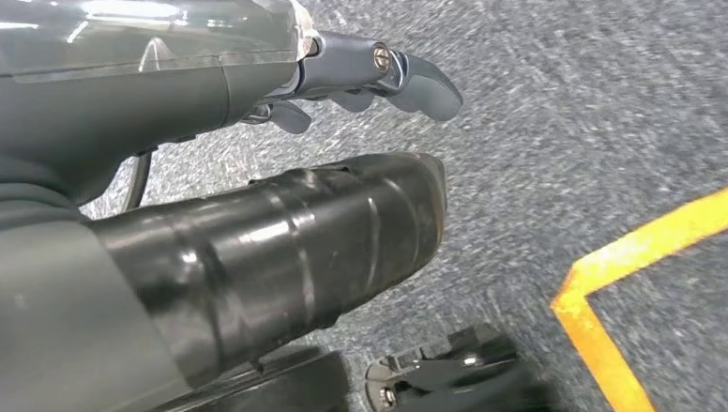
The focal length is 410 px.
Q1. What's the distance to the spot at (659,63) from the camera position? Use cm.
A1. 44 cm

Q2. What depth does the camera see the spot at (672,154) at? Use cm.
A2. 43 cm

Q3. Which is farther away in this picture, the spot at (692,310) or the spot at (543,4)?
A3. The spot at (543,4)

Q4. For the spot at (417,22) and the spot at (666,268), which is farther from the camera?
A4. The spot at (417,22)

